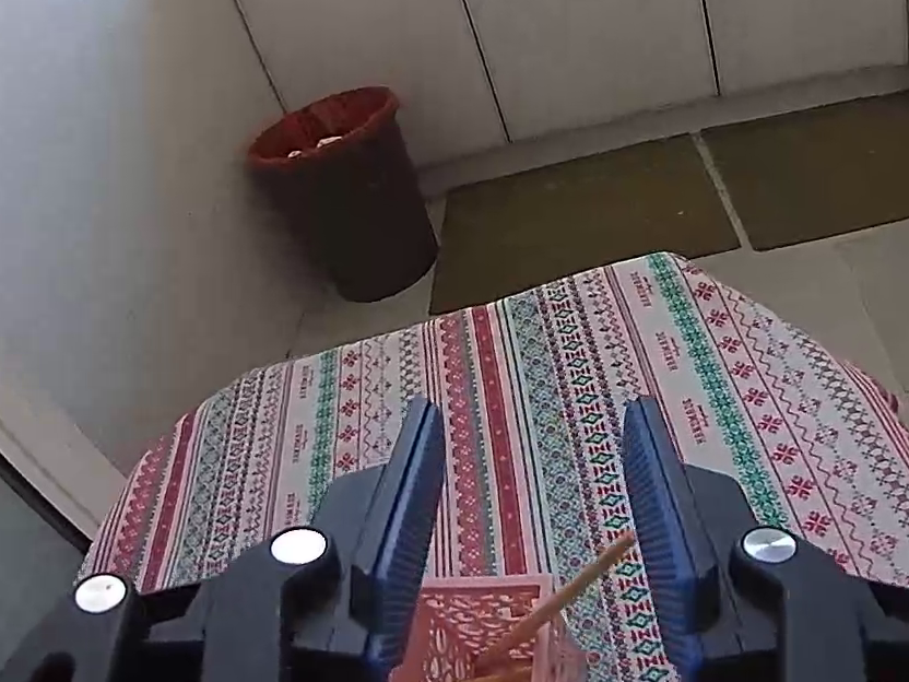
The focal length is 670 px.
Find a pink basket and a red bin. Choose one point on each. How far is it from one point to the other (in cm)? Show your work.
Pink basket: at (458, 620), depth ≈ 30.0 cm
Red bin: at (330, 166), depth ≈ 97.6 cm
Offset in the image plane ≈ 41.4 cm
Depth offset = 97.6 − 30.0 = 67.6 cm
Straight-line distance = √(offset in the image plane² + depth offset²) = √(41.4² + 67.6²) = 79.3 cm
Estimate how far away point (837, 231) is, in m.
0.961
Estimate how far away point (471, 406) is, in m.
0.515
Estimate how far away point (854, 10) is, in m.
1.094
